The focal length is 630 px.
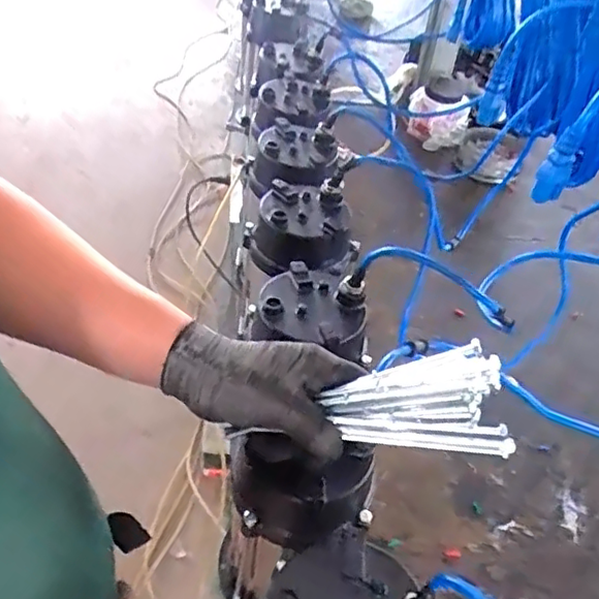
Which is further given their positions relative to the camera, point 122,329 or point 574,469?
point 574,469

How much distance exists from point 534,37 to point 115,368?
0.66 meters

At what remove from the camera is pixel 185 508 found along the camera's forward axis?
1.46 m

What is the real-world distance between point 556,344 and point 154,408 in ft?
3.42

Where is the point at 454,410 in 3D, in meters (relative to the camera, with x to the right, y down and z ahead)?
(0.109, 0.078, 0.438)

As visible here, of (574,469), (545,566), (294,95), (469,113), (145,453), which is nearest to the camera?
(545,566)

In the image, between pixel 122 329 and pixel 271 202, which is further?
pixel 271 202

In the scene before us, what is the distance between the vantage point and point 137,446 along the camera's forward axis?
1592 millimetres

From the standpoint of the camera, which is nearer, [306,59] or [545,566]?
[545,566]

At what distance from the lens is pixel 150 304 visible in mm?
465

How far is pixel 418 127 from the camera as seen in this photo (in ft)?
4.46

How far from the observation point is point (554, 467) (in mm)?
820

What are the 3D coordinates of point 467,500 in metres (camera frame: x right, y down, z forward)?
(0.206, 0.246, 0.767)

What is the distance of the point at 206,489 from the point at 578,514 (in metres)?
0.99

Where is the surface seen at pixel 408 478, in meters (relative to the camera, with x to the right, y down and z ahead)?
(0.136, 0.224, 0.782)

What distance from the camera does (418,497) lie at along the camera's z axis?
76.8cm

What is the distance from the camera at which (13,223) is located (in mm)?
464

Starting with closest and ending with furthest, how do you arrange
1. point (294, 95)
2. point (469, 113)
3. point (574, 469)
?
point (574, 469) < point (294, 95) < point (469, 113)

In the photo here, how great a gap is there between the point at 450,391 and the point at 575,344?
611 millimetres

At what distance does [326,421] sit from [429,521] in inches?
14.73

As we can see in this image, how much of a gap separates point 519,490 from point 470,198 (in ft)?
2.51

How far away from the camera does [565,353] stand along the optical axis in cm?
94.2

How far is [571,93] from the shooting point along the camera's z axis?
2.526 feet
